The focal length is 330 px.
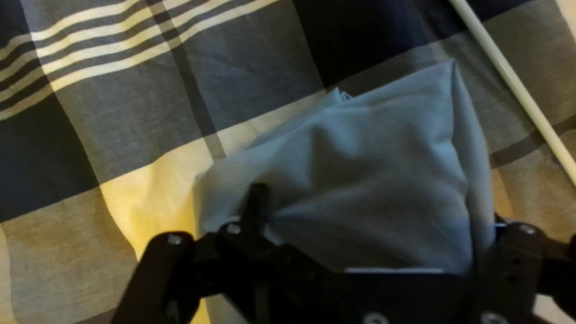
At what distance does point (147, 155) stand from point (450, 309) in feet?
0.601

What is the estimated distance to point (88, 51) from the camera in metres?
0.203

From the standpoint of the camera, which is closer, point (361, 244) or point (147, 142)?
point (361, 244)

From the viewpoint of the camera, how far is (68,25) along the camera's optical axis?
0.203m

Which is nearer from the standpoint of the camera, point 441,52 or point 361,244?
point 361,244

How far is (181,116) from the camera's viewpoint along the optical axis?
20.5cm

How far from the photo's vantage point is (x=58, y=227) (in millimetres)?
208

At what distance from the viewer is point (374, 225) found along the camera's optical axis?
0.145m

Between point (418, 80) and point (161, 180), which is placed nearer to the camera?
point (418, 80)

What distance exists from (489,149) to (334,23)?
0.404ft

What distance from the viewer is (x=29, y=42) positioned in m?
0.202

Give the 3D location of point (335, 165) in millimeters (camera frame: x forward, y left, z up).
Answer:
(156, -21, -1)

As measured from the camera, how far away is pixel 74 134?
20.6cm

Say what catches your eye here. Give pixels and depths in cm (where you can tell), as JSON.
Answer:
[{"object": "rumpled grey cloth", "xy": [382, 175], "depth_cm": 14.9}, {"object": "white hanger", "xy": [515, 82]}]

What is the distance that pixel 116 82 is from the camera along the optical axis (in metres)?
0.205

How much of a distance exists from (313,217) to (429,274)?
65 mm

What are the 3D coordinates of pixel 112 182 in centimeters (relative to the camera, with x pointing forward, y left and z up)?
(20.7, 11.2, -1.2)

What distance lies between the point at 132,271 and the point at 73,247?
0.040 m
